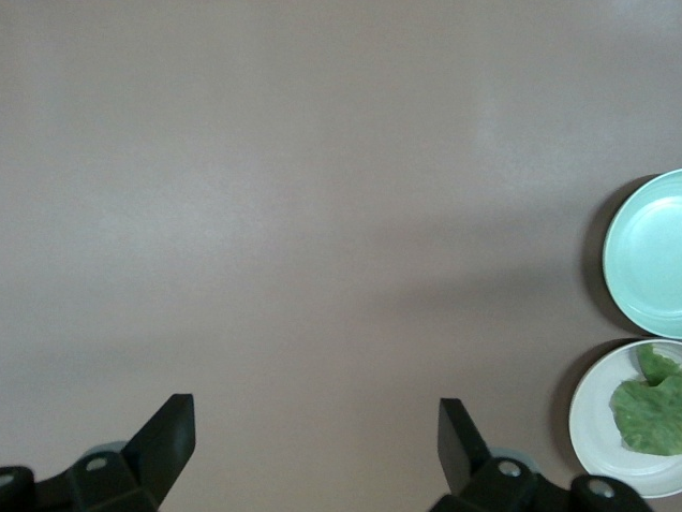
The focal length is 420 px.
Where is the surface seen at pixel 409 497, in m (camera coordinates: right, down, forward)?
(0.087, 0.308, 0.522)

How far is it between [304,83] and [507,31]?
241mm

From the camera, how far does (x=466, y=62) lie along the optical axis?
0.477 metres

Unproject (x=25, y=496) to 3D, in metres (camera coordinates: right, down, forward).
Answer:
(-0.076, 0.058, 0.099)

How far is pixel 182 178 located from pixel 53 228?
16.8 cm

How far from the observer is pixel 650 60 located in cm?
47.6

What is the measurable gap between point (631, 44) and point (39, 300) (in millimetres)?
760

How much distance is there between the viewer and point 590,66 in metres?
0.477

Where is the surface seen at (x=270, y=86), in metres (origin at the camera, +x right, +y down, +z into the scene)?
(-0.081, -0.195, 0.479)

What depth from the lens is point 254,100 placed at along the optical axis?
48.1cm

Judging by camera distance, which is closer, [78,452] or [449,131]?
[449,131]

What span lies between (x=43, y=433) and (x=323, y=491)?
359 millimetres

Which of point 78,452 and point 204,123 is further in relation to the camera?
point 78,452

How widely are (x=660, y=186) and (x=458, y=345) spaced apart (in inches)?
11.64

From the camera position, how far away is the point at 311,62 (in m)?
0.477

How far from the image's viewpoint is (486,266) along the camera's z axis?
49.7 cm

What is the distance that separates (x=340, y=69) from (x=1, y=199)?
16.82 inches

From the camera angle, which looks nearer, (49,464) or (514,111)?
(514,111)

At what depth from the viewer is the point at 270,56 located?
476 millimetres

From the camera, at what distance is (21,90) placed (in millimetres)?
480

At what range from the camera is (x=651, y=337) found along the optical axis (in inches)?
19.74
